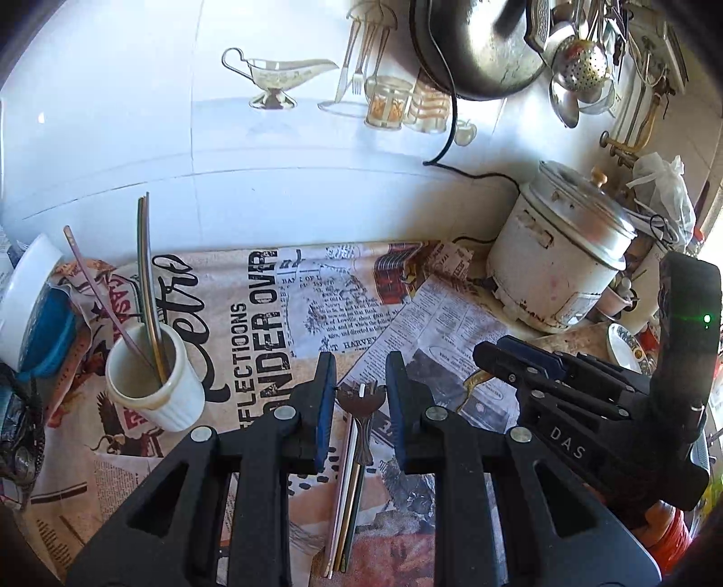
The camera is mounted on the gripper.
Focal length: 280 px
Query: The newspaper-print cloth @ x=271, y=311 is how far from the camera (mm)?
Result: roughly 379 millimeters
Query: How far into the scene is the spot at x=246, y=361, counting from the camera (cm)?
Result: roughly 31.6 centimeters
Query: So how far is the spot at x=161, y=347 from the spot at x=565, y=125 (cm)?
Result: roughly 60.8 centimeters
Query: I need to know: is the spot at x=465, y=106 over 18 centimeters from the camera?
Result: yes
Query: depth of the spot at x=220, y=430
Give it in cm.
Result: roughly 24.7 centimeters
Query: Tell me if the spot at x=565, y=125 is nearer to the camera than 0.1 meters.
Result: no
